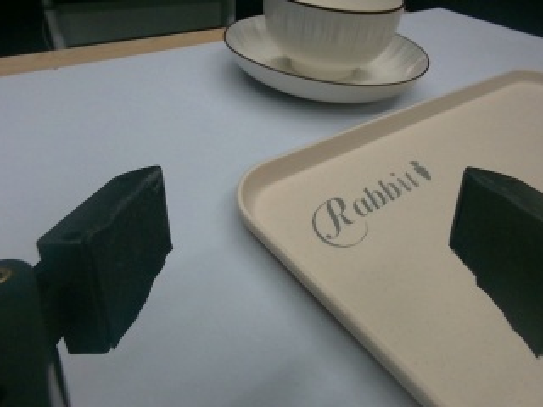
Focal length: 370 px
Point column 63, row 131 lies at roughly 23.8 cm from the camera.
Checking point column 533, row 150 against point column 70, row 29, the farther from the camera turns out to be point column 70, row 29.
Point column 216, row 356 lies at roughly 13.2 cm from the camera.
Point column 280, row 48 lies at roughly 29.8 cm from the camera.
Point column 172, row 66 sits 33.9 cm from the camera.
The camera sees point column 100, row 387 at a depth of 12.1 cm.
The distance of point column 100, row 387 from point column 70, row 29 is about 175.5 cm.
